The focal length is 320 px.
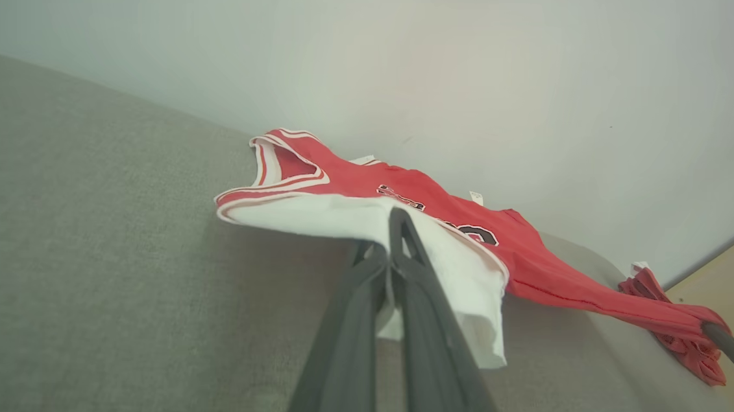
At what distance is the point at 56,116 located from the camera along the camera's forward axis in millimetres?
245

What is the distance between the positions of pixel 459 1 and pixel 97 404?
0.553 m

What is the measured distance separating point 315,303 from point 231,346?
0.059 meters

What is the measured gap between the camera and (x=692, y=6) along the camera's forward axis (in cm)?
48.3

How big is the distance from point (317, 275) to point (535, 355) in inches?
8.47

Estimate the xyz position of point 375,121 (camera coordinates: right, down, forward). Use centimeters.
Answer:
(1.5, -14.6, 54.2)

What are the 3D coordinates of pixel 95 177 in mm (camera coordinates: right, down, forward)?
(-185, -20, 213)

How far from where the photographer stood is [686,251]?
3.169 feet

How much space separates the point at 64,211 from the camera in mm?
185

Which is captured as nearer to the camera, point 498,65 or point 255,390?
point 255,390

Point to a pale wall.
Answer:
[477,59]

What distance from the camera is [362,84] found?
0.500 m

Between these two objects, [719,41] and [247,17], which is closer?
[247,17]

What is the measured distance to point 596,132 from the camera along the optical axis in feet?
2.052

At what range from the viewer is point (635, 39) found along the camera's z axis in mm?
513

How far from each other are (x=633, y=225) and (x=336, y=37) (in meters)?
0.925

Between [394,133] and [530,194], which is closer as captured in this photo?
[394,133]

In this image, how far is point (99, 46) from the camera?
1.356 ft
